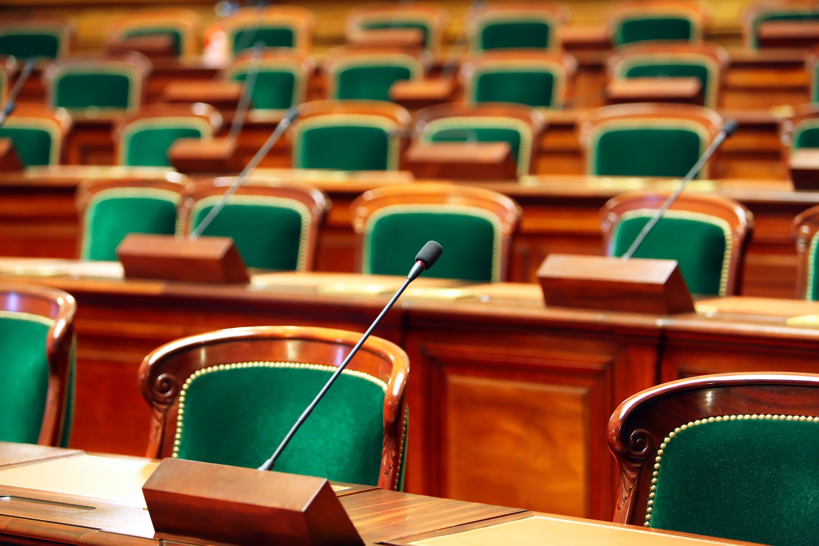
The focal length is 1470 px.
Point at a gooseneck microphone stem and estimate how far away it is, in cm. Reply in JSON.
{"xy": [681, 187], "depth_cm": 353.9}
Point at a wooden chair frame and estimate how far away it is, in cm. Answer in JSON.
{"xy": [276, 348], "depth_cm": 276.1}
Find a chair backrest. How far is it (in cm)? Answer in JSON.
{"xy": [279, 395], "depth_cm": 274.6}
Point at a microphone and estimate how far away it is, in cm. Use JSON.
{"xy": [416, 270], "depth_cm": 243.4}
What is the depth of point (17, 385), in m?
3.06
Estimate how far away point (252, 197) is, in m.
4.50
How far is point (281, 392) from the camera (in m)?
2.75
